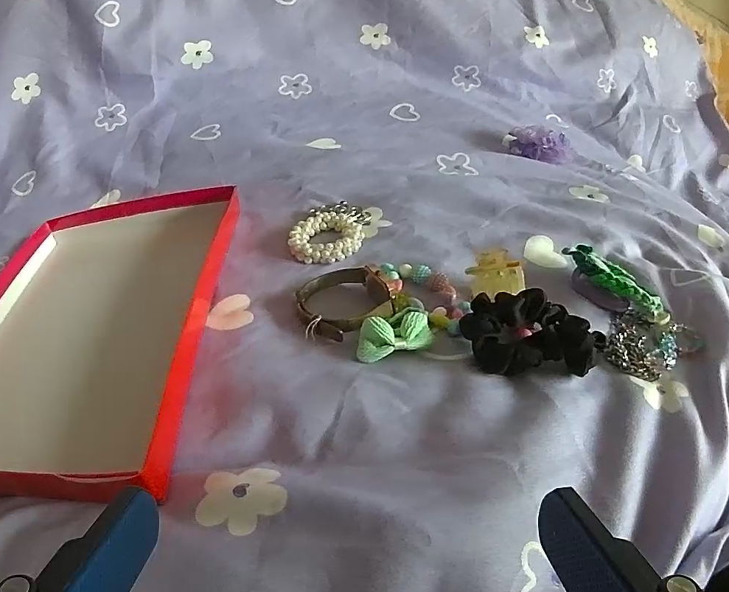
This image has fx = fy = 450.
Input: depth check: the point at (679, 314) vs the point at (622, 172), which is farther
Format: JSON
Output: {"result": "point at (622, 172)"}
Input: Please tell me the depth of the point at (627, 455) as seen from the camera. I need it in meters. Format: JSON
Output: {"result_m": 0.191}
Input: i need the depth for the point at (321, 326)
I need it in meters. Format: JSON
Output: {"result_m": 0.274}
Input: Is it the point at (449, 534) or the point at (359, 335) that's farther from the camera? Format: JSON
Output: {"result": "point at (359, 335)"}
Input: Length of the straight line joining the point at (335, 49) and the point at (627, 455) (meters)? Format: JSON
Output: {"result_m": 0.596}
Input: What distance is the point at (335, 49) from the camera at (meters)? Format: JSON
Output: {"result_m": 0.573}
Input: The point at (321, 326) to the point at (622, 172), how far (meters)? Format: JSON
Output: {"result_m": 0.475}
